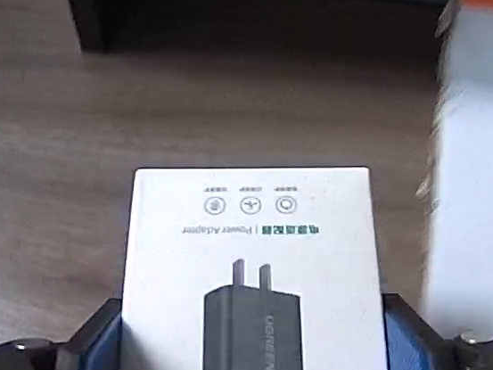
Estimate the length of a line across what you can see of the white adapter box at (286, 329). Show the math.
Actual span ≈ 5.0 cm
Edges: (124, 331), (382, 328)
Apparent span = sqrt((382 - 124)^2 + (331 - 328)^2) = 258 px
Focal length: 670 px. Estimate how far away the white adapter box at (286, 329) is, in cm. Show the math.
Depth = focal length * actual span / apparent span = 670 * 5.0 / 258 = 13.0 cm
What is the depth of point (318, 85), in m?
0.27
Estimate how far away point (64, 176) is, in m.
0.25
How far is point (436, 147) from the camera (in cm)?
24.7
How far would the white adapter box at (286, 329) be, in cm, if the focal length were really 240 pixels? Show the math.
Depth = focal length * actual span / apparent span = 240 * 5.0 / 258 = 4.7 cm
